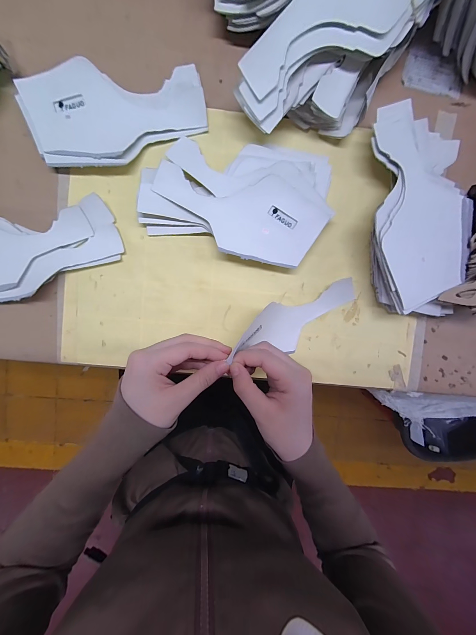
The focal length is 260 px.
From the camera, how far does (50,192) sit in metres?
0.310

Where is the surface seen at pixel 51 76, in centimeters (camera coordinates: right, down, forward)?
(-20.2, -26.0, 28.2)

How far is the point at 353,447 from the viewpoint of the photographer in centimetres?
116.2

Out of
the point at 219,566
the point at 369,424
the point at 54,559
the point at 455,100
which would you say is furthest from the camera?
the point at 369,424

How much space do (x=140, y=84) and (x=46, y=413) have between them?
1197 millimetres

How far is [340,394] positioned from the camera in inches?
45.54

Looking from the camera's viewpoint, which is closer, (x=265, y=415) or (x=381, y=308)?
(x=265, y=415)

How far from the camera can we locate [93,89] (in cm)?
28.9

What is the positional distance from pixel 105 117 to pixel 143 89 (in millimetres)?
54

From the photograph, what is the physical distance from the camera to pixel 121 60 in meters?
0.301

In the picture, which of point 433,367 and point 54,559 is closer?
point 54,559

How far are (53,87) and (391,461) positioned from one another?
1.489 metres

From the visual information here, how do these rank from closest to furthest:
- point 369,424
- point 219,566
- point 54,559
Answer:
point 219,566 → point 54,559 → point 369,424

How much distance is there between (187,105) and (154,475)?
1.652 feet

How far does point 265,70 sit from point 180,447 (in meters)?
0.486

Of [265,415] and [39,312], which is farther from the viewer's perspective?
[39,312]

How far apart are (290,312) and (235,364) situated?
10.5 centimetres

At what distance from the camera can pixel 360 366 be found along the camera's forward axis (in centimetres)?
34.1

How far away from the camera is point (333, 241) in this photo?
326 mm

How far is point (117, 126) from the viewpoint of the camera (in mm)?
295

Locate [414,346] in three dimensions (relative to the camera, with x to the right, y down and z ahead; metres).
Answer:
(0.229, 0.038, 0.340)

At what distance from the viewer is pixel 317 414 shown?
118.5 cm

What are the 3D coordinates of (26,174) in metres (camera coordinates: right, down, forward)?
(-0.249, -0.168, 0.308)
